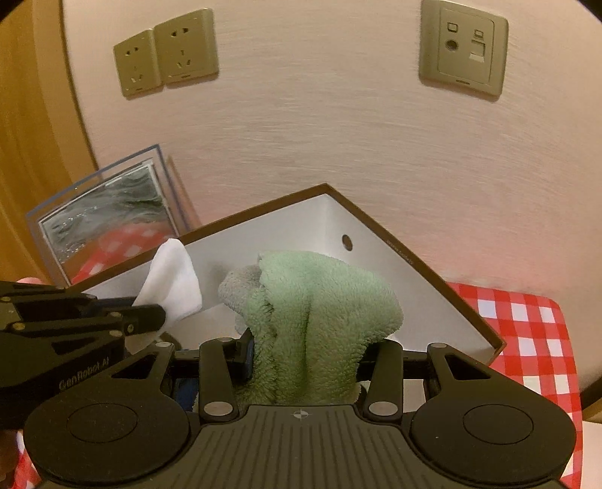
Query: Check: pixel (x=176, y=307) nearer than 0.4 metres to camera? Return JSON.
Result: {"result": true}
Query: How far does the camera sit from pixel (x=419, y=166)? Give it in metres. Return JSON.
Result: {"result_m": 0.270}
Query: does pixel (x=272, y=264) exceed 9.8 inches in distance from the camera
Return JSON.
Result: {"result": false}
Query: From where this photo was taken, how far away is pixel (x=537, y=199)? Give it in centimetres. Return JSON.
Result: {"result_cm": 23.5}
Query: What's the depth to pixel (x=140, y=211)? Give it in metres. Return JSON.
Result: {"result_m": 0.330}
